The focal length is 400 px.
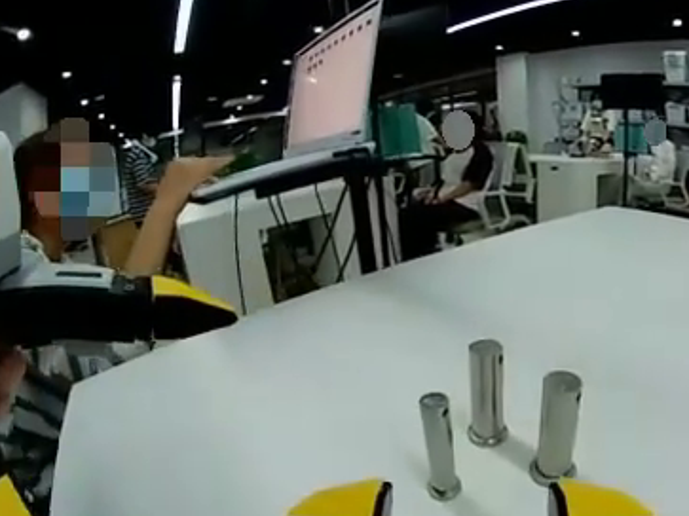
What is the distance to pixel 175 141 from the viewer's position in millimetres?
4619

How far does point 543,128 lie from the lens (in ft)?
17.293

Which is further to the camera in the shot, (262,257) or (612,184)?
(612,184)

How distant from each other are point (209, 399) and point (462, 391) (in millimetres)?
209

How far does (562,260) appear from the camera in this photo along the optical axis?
51.0 cm

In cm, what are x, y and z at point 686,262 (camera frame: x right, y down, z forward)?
(49.4, -0.9, 43.5)

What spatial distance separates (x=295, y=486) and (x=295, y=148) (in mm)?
663

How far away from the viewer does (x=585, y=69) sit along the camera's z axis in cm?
450.4

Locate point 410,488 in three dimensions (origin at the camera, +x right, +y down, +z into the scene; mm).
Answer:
(31, 125, 190)

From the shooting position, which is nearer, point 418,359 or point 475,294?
point 418,359

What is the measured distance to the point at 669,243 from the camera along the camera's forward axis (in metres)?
0.530

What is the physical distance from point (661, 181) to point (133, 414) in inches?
155.49

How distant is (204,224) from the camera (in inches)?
72.79

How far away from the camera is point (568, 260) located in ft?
1.661

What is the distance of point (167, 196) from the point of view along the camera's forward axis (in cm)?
51.6

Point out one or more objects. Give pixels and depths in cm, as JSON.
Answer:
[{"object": "laptop", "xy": [333, 80], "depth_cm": 63.4}]

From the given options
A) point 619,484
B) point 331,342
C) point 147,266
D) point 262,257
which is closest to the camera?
point 619,484

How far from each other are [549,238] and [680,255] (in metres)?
0.236
